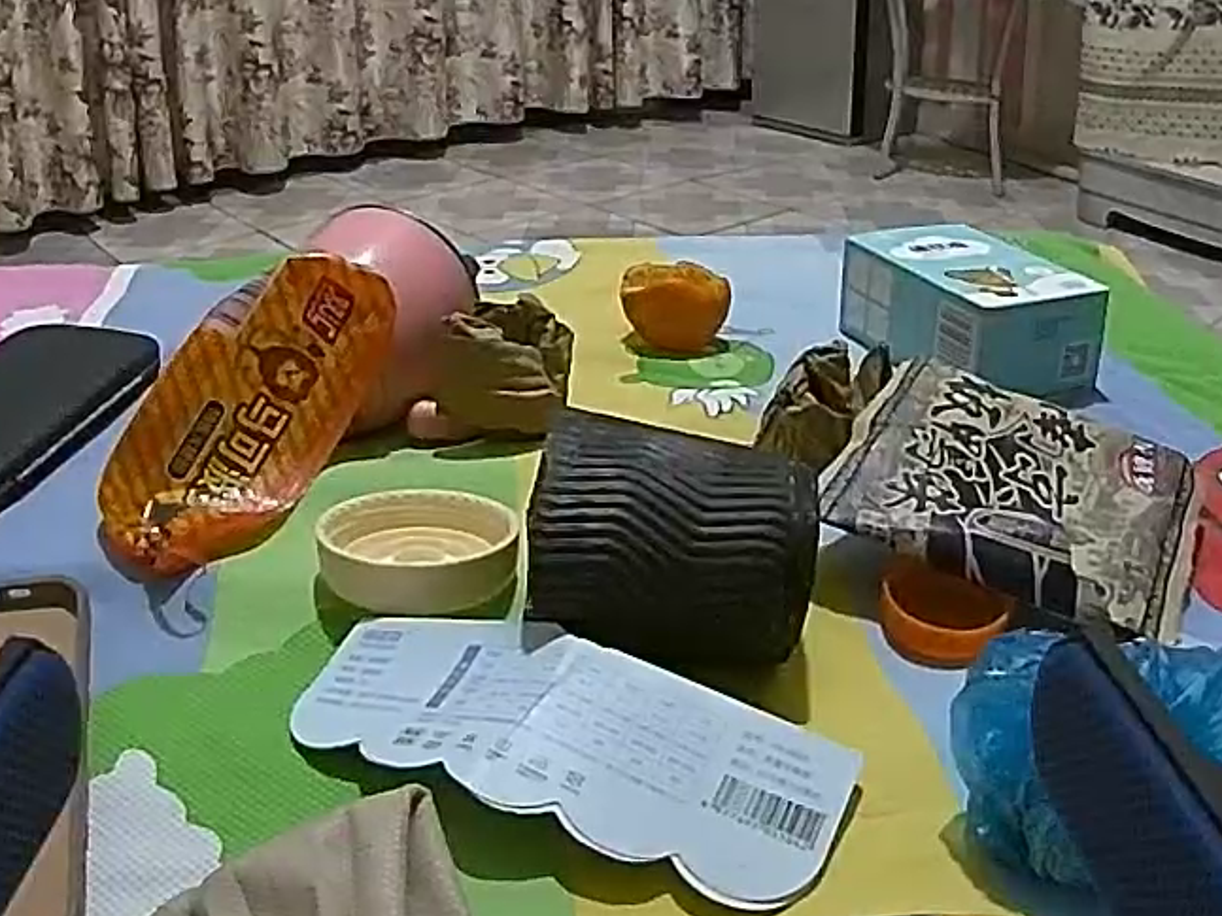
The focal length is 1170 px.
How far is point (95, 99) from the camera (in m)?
2.29
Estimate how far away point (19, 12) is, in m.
2.12
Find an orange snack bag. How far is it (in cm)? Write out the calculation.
Pixel: (250, 403)
Edges: (167, 362), (324, 467)
Size in pixels = sqrt((324 - 167)^2 + (467 - 362)^2) = 189 px
Real size: about 6.4 cm
Depth = focal length * real size / size in pixels = 1170 * 6.4 / 189 = 39.6 cm
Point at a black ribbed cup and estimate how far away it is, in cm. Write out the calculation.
Pixel: (669, 548)
Edges: (527, 516), (814, 578)
Size in pixels = sqrt((814 - 527)^2 + (578 - 516)^2) = 294 px
Real size: about 7.3 cm
Depth = focal length * real size / size in pixels = 1170 * 7.3 / 294 = 29.1 cm
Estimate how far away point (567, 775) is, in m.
0.24
